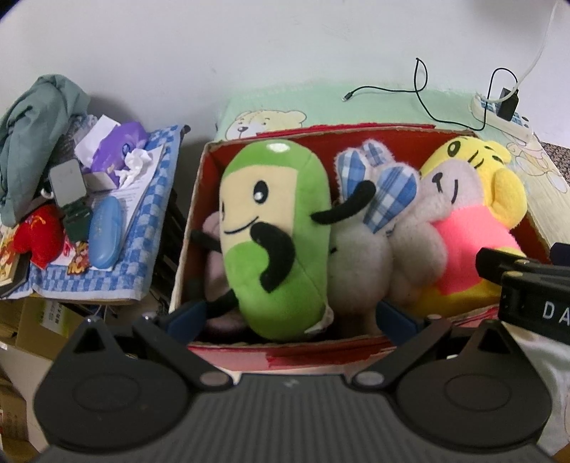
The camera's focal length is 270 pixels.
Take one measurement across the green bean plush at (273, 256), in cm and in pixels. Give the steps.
Actual size ≈ 11.6 cm
Edge pixels: (250, 327), (310, 150)
Size in pixels = √((310 - 250)² + (327 - 150)²) = 187 px
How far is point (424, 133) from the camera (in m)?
0.238
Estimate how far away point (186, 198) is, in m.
0.859
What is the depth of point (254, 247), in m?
0.144
